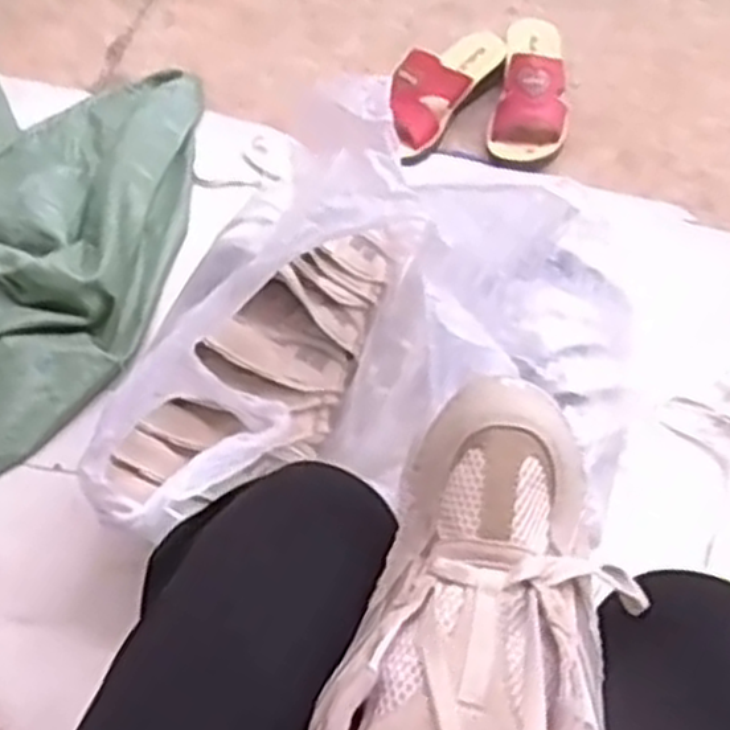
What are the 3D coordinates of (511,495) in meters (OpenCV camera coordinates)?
(0.061, 0.055, 0.424)

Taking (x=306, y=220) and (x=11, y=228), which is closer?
(x=306, y=220)

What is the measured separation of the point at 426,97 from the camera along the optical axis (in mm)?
1167

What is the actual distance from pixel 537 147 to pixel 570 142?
4.4 cm

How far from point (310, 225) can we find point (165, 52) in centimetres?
70.5

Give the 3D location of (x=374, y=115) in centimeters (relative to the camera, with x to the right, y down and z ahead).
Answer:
(0.7, -16.2, 67.1)

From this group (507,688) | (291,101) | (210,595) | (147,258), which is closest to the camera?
(507,688)

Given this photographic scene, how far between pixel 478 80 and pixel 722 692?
908 millimetres

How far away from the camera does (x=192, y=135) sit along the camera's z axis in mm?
1172

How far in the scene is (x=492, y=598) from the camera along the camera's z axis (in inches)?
16.12

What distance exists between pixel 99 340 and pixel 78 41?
0.482 m

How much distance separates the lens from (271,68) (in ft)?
4.173

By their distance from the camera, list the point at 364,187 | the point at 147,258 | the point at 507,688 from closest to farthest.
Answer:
the point at 507,688, the point at 364,187, the point at 147,258

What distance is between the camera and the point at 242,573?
1.592 ft

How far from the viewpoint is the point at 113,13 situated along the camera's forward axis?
4.470ft

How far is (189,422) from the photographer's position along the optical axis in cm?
82.4

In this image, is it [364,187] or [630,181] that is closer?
[364,187]

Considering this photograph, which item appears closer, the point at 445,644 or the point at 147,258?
the point at 445,644

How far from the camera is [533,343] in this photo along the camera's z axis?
806 mm

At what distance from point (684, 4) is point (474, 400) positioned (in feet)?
3.670

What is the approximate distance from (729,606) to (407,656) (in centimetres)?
18.5

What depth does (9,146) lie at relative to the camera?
1144mm

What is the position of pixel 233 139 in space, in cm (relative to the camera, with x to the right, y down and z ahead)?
(-14.9, -25.5, 117.1)
